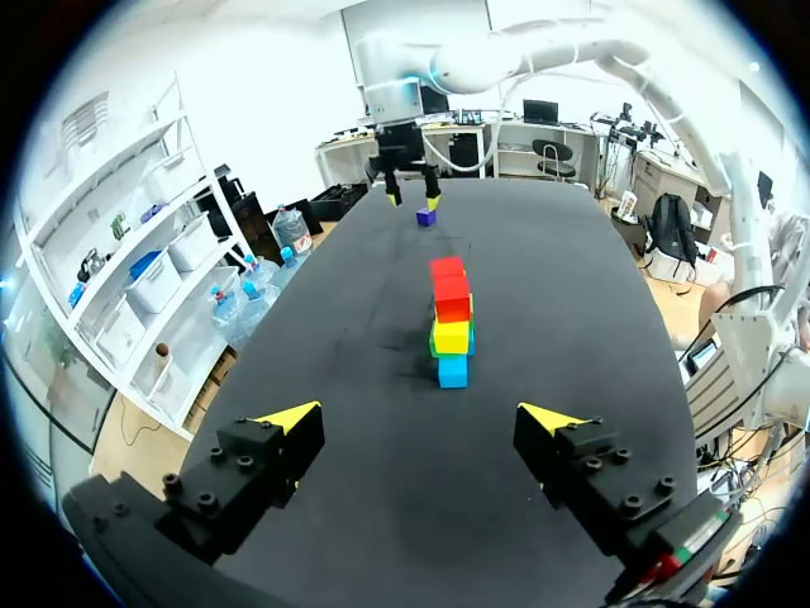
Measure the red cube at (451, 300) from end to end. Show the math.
True span ≈ 4.2 cm
Endpoints: (450, 277), (453, 322)
Apparent span = √((453 - 450)² + (322 - 277)²) = 45 px
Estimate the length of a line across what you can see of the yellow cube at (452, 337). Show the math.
True span ≈ 3.4 cm
Endpoints: (432, 337), (468, 337)
Apparent span = 468 - 432 = 36 px
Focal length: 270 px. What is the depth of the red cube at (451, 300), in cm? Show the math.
Distance = focal length · true span / apparent span = 270 · 4.2 / 45 = 25.2 cm
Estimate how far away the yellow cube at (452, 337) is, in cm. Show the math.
Distance = focal length · true span / apparent span = 270 · 3.4 / 36 = 25.5 cm
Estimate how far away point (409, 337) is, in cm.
35.4
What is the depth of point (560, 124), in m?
1.884
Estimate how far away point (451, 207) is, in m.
0.614
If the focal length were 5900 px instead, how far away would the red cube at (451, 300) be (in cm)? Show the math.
Distance = focal length · true span / apparent span = 5900 · 4.2 / 45 = 550.7 cm
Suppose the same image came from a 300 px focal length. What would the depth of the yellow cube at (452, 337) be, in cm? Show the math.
Distance = focal length · true span / apparent span = 300 · 3.4 / 36 = 28.3 cm
